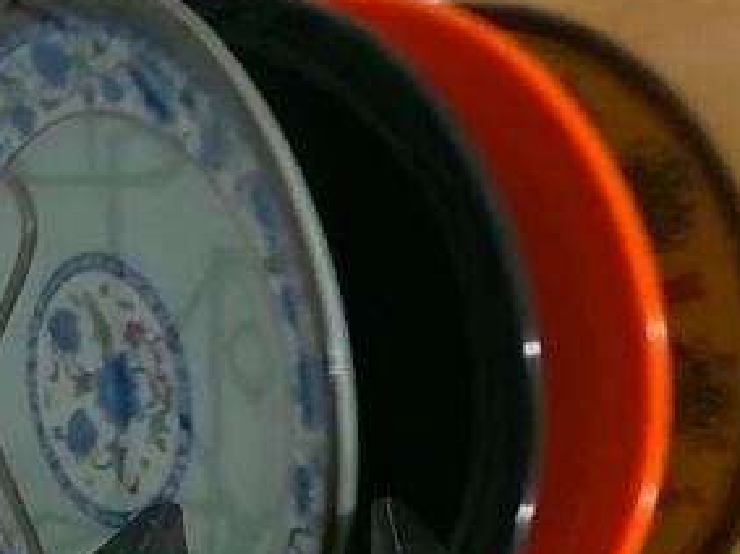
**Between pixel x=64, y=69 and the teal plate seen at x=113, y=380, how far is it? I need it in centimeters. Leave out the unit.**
5.7

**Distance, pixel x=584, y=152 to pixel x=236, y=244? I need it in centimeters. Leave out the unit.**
6.0

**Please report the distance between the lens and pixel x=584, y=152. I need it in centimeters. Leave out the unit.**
17.6

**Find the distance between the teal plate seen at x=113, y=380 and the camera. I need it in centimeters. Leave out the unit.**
19.2

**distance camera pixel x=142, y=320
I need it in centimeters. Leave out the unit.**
18.5

